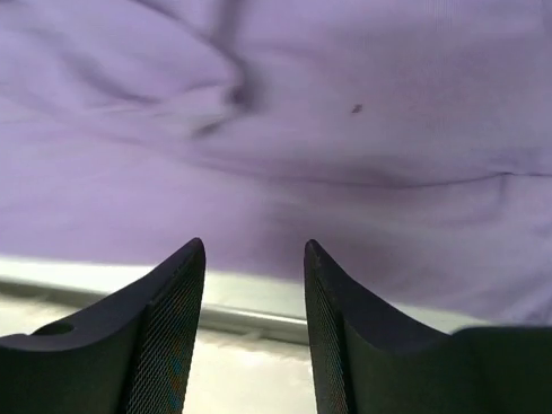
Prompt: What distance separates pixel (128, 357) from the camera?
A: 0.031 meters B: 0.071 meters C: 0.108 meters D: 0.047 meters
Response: B

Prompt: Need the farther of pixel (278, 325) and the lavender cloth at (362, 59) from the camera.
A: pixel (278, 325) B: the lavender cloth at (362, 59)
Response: A

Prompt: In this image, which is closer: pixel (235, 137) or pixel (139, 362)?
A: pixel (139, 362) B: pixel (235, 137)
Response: A

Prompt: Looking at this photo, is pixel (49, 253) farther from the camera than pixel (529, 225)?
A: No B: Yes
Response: B

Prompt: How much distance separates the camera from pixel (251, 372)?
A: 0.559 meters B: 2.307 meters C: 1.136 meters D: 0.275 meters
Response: D

